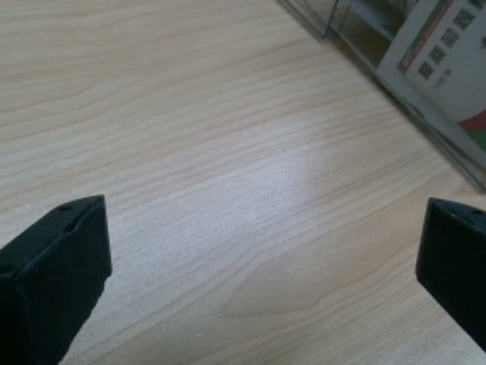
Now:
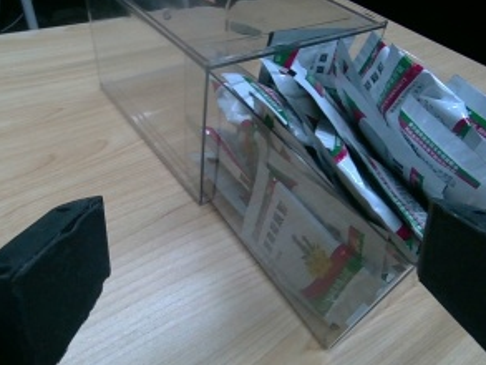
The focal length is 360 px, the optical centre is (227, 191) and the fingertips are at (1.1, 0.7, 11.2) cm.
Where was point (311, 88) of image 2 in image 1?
out of view
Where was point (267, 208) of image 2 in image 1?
[446, 10]
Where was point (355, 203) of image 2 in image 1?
out of view
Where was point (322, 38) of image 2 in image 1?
out of view
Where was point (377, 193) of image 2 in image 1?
out of view
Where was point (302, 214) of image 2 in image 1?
out of view
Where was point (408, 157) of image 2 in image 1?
out of view
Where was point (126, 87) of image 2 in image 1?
out of view
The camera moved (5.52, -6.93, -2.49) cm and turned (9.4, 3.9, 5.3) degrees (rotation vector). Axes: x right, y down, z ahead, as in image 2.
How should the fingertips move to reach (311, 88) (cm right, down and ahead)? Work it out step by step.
In image 1: out of view, so can't triangulate
Estimated depth ≈ 18.4 cm
Right of the camera = (x − centre x) × depth / focal length = (311 − 227) × 18.4 / 360 = 4.3 cm
Down from the camera = (y − centre y) × depth / focal length = (88 − 191) × 18.4 / 360 = -5.3 cm
From the fingertips = (right, down, depth) − fingertips = (4.3, -5.3, 18.4) − (1.1, 0.7, 11.2) = (3.2, -6.0, 7.2) cm
Would the fingertips close on that exact spot? no
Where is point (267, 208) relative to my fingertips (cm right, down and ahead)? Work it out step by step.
In image 1: (446, 10)
Lens distortion: small
With the camera's turn undone = (446, 10) rotated by (-9.4, -3.9, -5.3) degrees = (388, 68)
Parallax in y = 68 − 208 = -140 px
Pixels from centre = 68 − 191 = -123 px
Depth = (focal length × move down − pixels from centre × move ahead) / parallax = (360 × (-6.93) − (-123) × (-2.49)) / (-140) = (-2494.8 − 306.27) / (-140) = -2801.07 / (-140) = 20.0 cm
Right of the camera = (x − centre x) × depth / focal length = (267 − 227) × 20.0 / 360 = 2.2 cm
Down from the camera = (y − centre y) × depth / focal length = (208 − 191) × 20.0 / 360 = 0.9 cm
From the fingertips = (right, down, depth) − fingertips = (2.2, 0.9, 20.0) − (1.1, 0.7, 11.2) = (1.1, 0.2, 8.8) cm
Would the fingertips close on that exact spot? no
